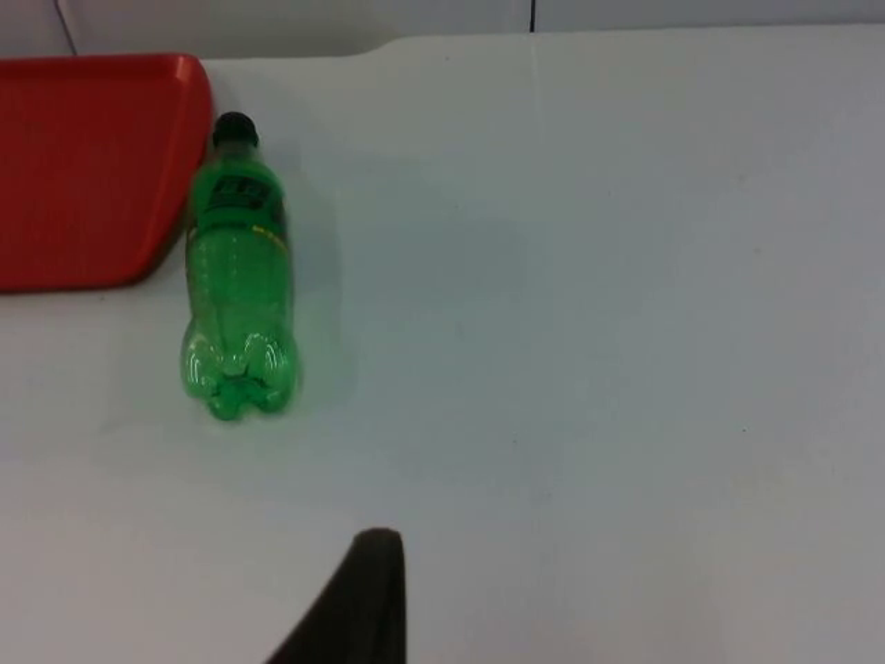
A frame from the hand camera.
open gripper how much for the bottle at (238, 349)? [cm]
5.8cm
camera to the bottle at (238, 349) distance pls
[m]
0.447m
